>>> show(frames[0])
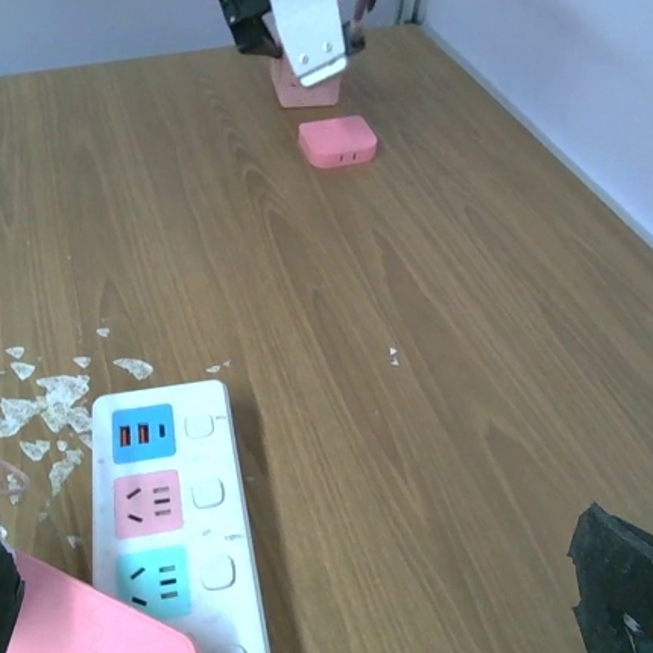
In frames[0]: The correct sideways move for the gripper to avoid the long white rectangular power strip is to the right.
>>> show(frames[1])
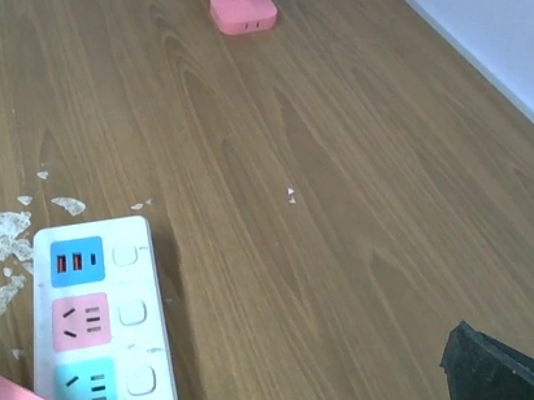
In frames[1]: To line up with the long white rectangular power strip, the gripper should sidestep left.
